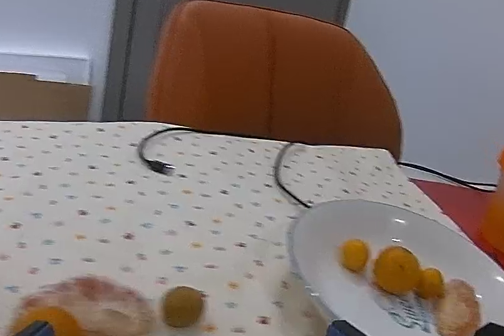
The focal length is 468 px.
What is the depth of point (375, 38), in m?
1.457
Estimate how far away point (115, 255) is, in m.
0.329
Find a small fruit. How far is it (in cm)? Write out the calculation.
Position in the image: (181, 307)
Edge pixels: (161, 307), (204, 307)
Size in pixels = 204 - 161 = 43 px
Actual size ~ 2.6 cm
Depth = focal length * actual size / size in pixels = 468 * 2.6 / 43 = 28.3 cm
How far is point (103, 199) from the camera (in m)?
0.388
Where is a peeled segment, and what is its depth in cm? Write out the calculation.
Position in the image: (104, 309)
Edge pixels: (28, 295), (154, 320)
Size in pixels = sqrt((154 - 28)**2 + (320 - 295)**2) = 128 px
Actual size ~ 7.5 cm
Depth = focal length * actual size / size in pixels = 468 * 7.5 / 128 = 27.4 cm
